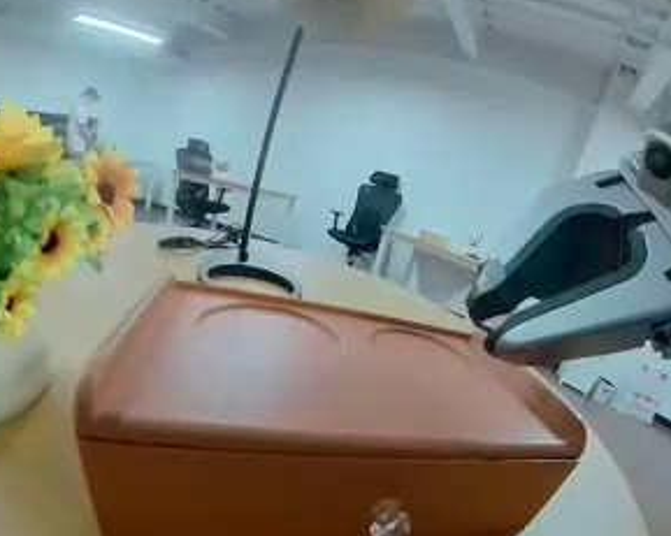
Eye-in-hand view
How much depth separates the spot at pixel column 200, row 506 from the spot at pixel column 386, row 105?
Approximately 11.9 feet

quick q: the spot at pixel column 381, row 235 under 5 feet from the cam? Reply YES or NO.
NO

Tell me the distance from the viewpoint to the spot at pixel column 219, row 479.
Approximately 0.3 feet

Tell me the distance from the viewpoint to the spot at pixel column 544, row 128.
Approximately 10.2 feet

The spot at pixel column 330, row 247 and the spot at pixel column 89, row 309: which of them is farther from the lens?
The spot at pixel column 330, row 247

